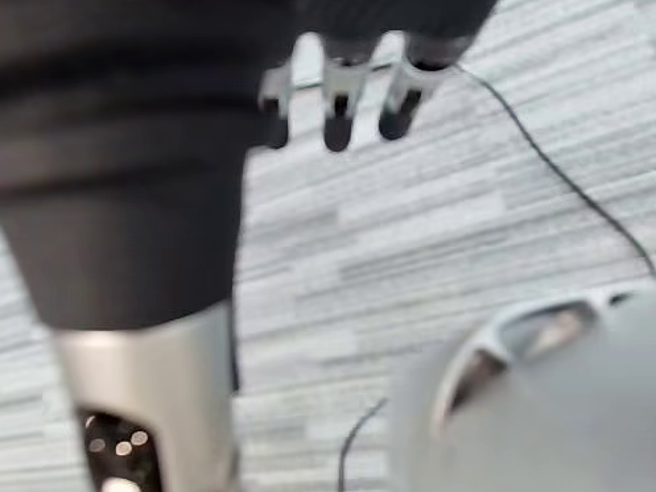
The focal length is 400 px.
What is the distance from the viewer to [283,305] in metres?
0.69

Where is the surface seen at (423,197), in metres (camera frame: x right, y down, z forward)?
(0.149, -0.078, 0.653)

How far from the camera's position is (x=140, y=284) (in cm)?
5.4

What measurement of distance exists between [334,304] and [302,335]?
0.08m

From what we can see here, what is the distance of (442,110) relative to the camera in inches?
26.30

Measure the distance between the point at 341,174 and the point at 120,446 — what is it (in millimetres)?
663

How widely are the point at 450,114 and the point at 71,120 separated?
68.7cm

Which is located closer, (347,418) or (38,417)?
(347,418)

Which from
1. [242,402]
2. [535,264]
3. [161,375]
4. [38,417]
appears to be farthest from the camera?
[38,417]

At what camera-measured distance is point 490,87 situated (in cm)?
65.4

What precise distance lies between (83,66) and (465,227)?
2.062ft

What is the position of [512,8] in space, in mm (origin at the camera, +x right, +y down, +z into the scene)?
(291, -378, 662)

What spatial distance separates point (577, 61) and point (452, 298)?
0.39 meters

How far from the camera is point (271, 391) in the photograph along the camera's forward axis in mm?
667

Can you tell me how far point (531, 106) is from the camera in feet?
2.07

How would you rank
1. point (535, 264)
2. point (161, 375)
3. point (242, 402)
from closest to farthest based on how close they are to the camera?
point (161, 375) → point (535, 264) → point (242, 402)

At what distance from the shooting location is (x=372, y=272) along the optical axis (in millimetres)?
655

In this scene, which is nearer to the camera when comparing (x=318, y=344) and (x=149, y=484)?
(x=149, y=484)

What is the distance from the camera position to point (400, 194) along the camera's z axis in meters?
0.66

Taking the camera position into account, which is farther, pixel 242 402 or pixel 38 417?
pixel 38 417

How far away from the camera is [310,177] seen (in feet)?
2.35

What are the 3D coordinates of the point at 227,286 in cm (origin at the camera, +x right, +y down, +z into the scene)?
(-1.7, 0.7, 6.4)

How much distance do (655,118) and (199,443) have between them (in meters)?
0.72
